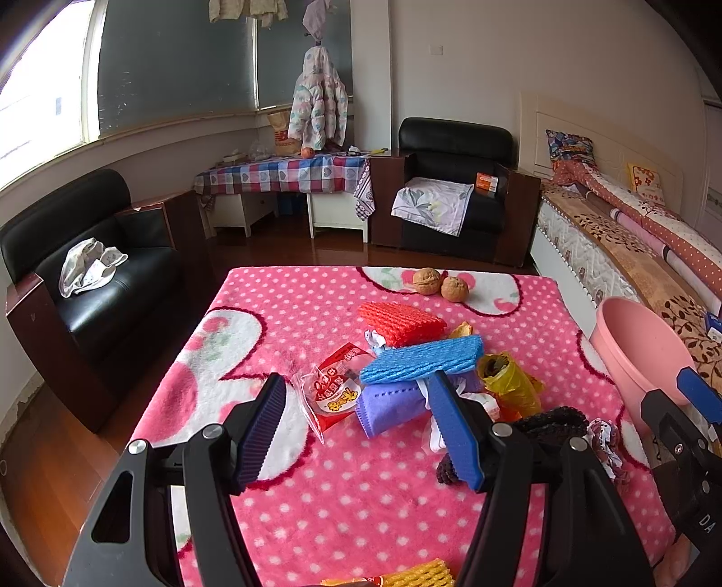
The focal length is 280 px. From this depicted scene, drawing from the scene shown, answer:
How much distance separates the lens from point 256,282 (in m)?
0.389

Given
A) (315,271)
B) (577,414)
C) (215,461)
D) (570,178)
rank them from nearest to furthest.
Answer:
(215,461), (577,414), (315,271), (570,178)

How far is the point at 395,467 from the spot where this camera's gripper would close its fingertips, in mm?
108

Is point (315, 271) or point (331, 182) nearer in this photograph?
point (315, 271)

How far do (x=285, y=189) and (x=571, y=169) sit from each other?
1.757m

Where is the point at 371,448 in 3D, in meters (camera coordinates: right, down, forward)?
(0.010, 0.112, 0.201)

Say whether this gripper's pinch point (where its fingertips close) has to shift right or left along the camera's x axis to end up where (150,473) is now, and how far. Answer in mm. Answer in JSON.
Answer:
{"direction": "left", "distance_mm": 60}

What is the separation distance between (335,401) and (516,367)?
143 mm

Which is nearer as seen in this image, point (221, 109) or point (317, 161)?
point (317, 161)

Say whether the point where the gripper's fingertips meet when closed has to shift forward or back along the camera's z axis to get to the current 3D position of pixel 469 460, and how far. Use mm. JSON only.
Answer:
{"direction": "back", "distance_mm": 62}

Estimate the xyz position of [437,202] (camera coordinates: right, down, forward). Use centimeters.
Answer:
(40.0, -53.3, 131.9)

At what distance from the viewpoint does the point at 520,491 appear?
48 mm

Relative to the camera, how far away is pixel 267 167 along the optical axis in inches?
58.98

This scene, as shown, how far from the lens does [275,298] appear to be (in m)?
0.363

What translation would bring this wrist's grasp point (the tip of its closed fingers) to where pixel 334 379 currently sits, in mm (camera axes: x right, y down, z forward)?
(-21, 28, 102)

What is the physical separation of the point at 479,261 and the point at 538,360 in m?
1.311

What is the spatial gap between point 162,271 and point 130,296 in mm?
173

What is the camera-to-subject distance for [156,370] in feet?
2.788

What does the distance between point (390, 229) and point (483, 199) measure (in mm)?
550

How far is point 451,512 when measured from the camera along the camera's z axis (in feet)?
0.497

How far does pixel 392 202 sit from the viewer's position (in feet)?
4.644

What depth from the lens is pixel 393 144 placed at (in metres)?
1.792

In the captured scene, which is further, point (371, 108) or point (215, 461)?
point (371, 108)

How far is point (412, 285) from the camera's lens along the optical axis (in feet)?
1.242

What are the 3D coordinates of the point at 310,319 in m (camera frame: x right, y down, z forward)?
(-0.058, 0.015, 0.332)

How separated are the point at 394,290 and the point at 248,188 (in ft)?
5.402

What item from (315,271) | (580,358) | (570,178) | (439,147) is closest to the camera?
(580,358)
